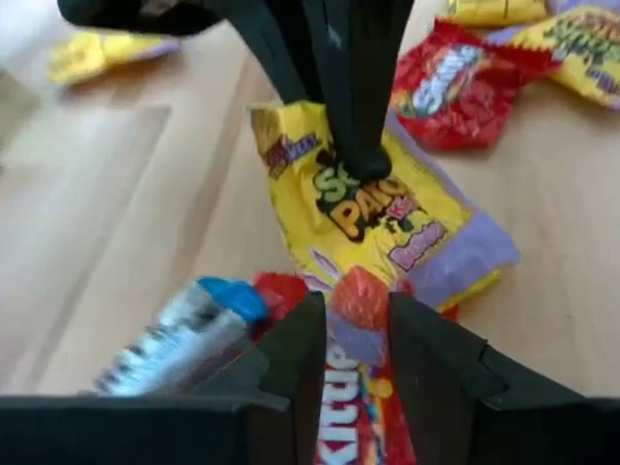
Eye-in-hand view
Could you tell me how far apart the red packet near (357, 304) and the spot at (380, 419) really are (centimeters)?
3.4

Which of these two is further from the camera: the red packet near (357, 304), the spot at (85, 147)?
spot at (85, 147)

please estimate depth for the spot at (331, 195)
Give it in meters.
0.119

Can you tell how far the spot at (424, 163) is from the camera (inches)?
5.3

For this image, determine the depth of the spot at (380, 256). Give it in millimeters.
114

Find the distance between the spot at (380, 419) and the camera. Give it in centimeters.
11.3

